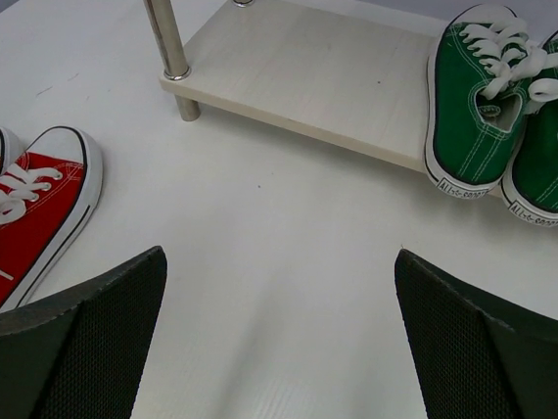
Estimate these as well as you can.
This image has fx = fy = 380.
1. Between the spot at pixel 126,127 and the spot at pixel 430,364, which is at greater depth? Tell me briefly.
The spot at pixel 126,127 is further.
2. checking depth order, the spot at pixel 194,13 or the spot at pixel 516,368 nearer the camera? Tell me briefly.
The spot at pixel 516,368.
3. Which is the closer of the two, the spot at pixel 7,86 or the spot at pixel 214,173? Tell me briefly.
I'd say the spot at pixel 214,173.
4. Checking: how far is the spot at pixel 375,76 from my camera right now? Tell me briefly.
0.419 meters or so.
